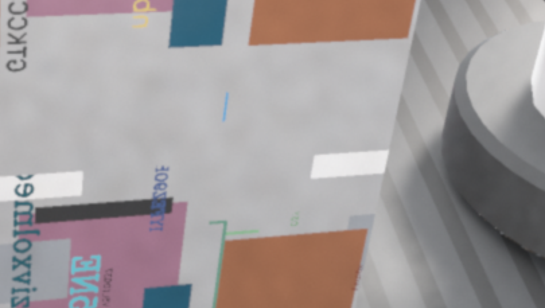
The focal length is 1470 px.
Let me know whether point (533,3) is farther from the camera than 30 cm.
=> yes
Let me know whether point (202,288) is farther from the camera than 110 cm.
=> no
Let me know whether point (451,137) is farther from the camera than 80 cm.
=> no
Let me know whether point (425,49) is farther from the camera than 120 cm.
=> no
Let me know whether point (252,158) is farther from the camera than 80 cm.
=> no
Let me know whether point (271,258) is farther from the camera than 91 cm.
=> no
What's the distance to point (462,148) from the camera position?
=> 56.4 cm
